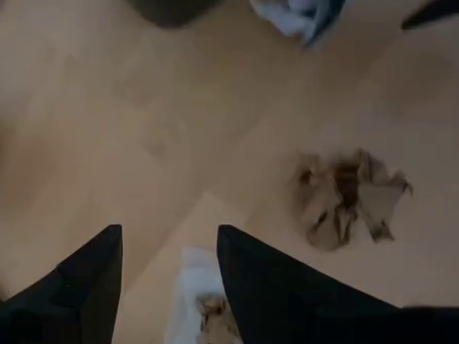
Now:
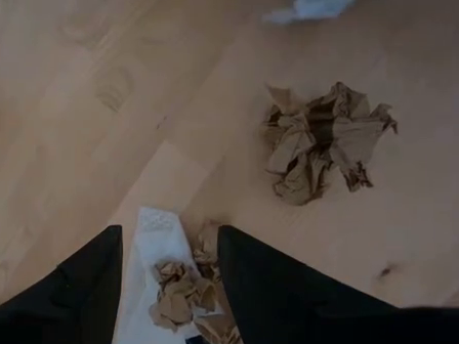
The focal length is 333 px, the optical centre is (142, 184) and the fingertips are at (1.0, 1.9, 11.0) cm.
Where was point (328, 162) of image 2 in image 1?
[353, 216]
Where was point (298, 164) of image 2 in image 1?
[327, 217]
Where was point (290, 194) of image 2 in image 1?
[321, 241]
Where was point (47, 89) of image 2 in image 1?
[103, 139]
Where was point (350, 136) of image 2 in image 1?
[374, 198]
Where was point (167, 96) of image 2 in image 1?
[209, 152]
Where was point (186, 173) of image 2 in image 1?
[226, 218]
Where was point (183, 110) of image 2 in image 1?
[223, 164]
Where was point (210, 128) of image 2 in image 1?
[247, 182]
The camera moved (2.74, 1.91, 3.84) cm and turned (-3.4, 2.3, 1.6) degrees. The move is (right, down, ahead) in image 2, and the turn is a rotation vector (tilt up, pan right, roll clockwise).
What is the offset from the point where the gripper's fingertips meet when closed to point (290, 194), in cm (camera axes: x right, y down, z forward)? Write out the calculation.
Same point in image 1: (321, 241)
Lens distortion: small, but there's too little parallax to triangulate reliably
Depth by eye ≈ 21.5 cm
Right of the camera = (x − centre x) × depth ÷ focal length = (290 − 142) × 21.5 ÷ 333 = 9.6 cm
Down from the camera = (y − centre y) × depth ÷ focal length = (194 − 184) × 21.5 ÷ 333 = 0.6 cm
Offset = (right, down, depth) − fingertips = (9.6, 0.6, 21.5) − (1.0, 1.9, 11.0) = (8.6, -1.3, 10.5) cm
Is that point where the fingertips would close? no
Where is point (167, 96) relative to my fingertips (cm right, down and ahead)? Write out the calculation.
Same point in image 1: (209, 152)
Lens distortion: small
Without the rotation = (209, 152) rotated by (3.4, -2.3, -1.6) degrees = (194, 131)
Parallax in y = 131 − 96 = 35 px
Pixels from centre = 131 − 184 = -53 px
Depth = (focal length × move down − pixels from centre × move ahead) ÷ parallax = (333 × 1.91 − (-53) × 3.84) ÷ 35 = (636.03 − (-203.52)) ÷ 35 = 839.55 ÷ 35 = 24.0 cm
Right of the camera = (x − centre x) × depth ÷ focal length = (167 − 142) × 24.0 ÷ 333 = 1.8 cm
Down from the camera = (y − centre y) × depth ÷ focal length = (96 − 184) × 24.0 ÷ 333 = -6.3 cm
Offset = (right, down, depth) − fingertips = (1.8, -6.3, 24.0) − (1.0, 1.9, 11.0) = (0.8, -8.2, 13.0) cm
Is that point where the fingertips would close? no
